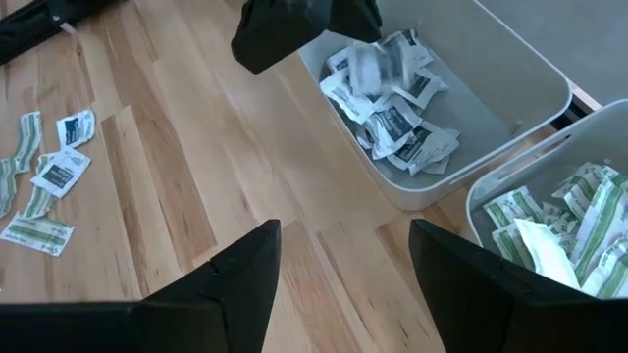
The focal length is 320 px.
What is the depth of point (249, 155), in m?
0.337
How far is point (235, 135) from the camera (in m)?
0.349
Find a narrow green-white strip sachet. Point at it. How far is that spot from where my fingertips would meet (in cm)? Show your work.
Where the fingertips would meet: at (350, 230), depth ≈ 10.9 cm
Narrow green-white strip sachet: at (515, 205), depth ≈ 23.2 cm
Forward = object depth - fingertip depth = 23.2 - 10.9 = 12.3 cm
Right of the fingertips ≈ 13.4 cm
Down from the fingertips ≈ 0.3 cm
Total distance = sqrt(forward^2 + right^2 + down^2) = sqrt(12.3^2 + 13.4^2 + 0.3^2) = 18.2 cm
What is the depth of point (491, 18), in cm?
24.1
